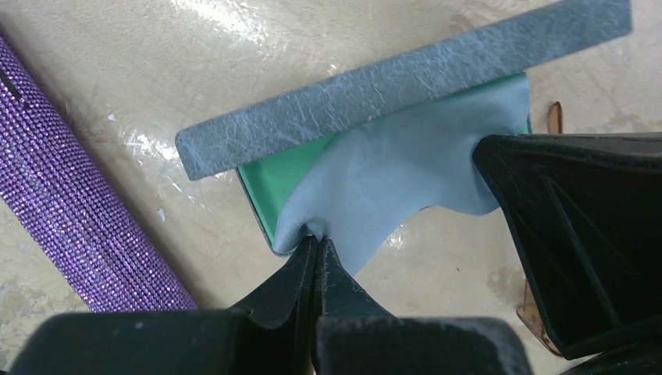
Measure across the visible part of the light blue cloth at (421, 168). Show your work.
True size ~ 10.8 cm
Edges: (275, 237), (526, 120)
Apparent size = sqrt((526 - 275)**2 + (237 - 120)**2) = 277 px
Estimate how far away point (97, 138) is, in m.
0.180
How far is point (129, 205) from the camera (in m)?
0.192
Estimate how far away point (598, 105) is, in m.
0.204
